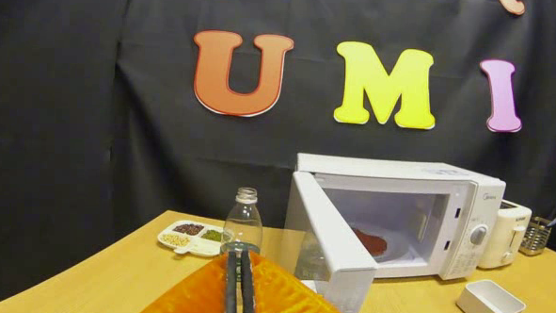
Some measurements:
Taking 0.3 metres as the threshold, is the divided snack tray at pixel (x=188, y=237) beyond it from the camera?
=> yep
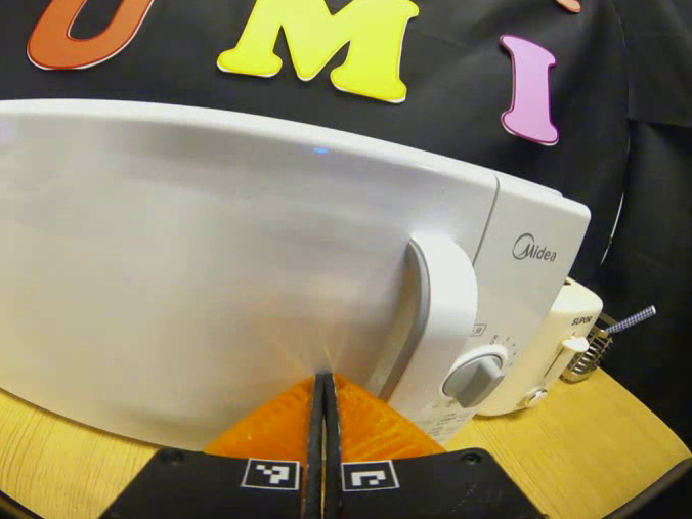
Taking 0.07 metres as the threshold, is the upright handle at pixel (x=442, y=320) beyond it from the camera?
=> yep
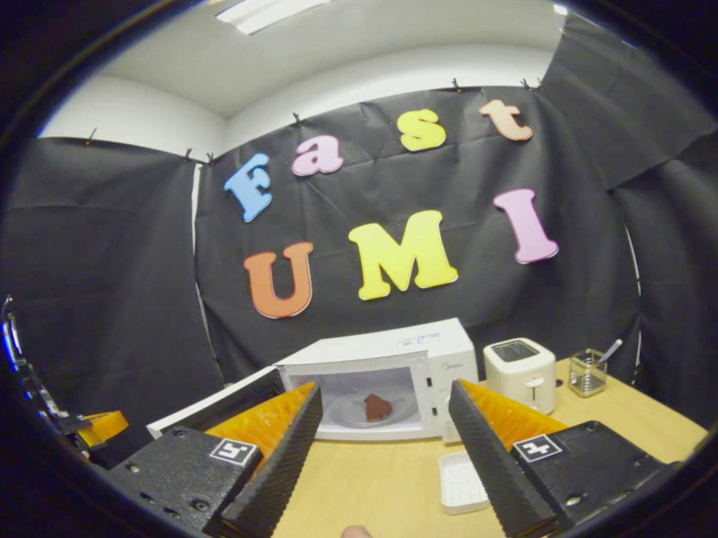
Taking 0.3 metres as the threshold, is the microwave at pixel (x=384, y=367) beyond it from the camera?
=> yep
